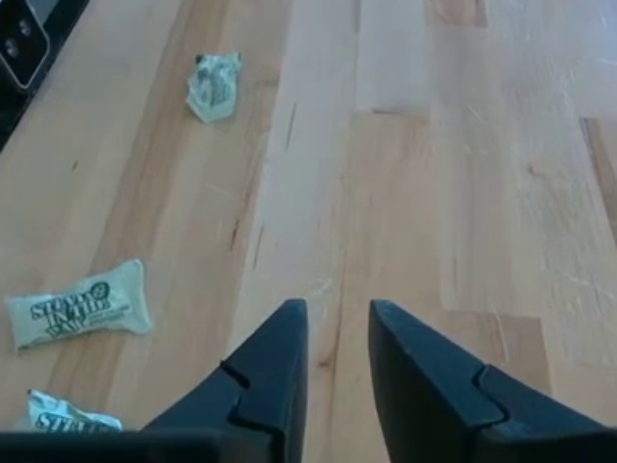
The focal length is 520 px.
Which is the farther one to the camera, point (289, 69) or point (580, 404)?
point (289, 69)

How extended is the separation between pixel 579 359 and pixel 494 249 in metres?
0.061

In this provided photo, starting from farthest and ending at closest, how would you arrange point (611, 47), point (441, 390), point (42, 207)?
1. point (611, 47)
2. point (42, 207)
3. point (441, 390)

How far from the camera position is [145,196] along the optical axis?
0.859 ft

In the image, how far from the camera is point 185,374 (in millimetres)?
210

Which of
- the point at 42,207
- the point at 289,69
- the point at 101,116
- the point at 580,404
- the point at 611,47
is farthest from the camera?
the point at 611,47

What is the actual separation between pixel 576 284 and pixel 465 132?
0.338 ft

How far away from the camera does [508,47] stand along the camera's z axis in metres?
0.343

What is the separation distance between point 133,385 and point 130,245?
0.223ft

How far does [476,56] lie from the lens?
1.101 feet

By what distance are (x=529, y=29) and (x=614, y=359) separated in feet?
0.766

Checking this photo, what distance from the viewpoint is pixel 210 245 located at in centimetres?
24.6

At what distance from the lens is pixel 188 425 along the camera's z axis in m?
0.058

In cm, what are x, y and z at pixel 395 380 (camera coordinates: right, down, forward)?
(1.5, 2.6, 8.9)

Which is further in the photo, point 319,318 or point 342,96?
point 342,96

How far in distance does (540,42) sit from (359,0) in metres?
0.125

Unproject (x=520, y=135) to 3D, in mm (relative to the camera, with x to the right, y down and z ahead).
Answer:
(119, -54, 297)

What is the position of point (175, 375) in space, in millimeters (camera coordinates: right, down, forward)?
(-54, 58, 210)

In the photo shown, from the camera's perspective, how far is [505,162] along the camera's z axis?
284 mm

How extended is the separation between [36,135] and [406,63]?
222mm

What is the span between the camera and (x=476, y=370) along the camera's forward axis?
76 mm

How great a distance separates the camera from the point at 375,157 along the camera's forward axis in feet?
0.926

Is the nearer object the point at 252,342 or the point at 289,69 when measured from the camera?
the point at 252,342
